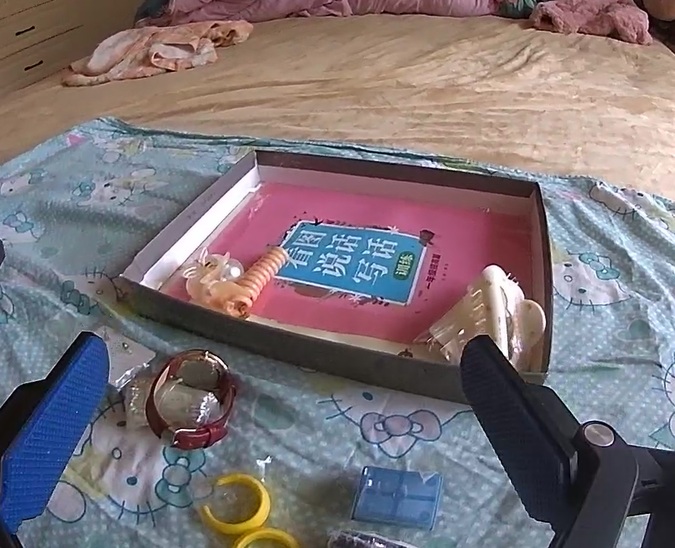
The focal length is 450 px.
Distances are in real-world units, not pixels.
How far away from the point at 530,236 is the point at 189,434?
0.322 m

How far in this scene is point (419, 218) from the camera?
1.355 feet

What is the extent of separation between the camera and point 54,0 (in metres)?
1.708

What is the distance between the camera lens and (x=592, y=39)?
103.9 centimetres

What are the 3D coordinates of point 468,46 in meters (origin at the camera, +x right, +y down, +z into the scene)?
(0.326, -0.525, 0.926)

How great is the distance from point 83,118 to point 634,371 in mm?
919

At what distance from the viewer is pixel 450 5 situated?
4.077 feet

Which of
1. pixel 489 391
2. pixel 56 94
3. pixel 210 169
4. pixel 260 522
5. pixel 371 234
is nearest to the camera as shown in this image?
pixel 489 391

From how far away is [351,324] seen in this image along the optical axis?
316mm

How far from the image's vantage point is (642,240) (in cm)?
36.6

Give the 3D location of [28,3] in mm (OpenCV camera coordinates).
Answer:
(-1578, -1369, 1569)

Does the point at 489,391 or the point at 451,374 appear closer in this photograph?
the point at 489,391

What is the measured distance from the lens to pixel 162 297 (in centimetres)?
29.6

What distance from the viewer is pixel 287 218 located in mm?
424

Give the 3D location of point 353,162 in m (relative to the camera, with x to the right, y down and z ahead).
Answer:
(0.017, -0.112, 0.439)

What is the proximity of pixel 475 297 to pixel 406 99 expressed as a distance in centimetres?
48.0

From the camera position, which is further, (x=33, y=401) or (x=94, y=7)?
(x=94, y=7)

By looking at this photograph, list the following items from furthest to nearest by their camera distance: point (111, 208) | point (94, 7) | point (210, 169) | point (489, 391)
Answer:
1. point (94, 7)
2. point (210, 169)
3. point (111, 208)
4. point (489, 391)

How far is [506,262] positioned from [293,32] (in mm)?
1100

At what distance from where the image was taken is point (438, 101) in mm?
646

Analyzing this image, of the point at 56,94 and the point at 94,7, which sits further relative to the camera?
the point at 94,7

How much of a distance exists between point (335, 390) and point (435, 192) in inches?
9.25

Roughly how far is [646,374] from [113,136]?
737 mm
